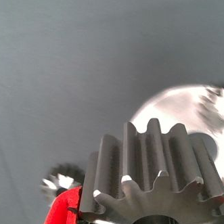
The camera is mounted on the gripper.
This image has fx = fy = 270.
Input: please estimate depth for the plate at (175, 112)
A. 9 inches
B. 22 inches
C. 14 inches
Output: A
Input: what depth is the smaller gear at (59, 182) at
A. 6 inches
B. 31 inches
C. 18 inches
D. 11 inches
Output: D
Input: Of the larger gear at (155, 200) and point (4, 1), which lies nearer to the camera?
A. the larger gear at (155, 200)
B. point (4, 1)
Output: A
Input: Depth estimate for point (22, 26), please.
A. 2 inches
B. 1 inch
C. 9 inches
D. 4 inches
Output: C
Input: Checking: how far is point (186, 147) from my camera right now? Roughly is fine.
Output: 3 inches.
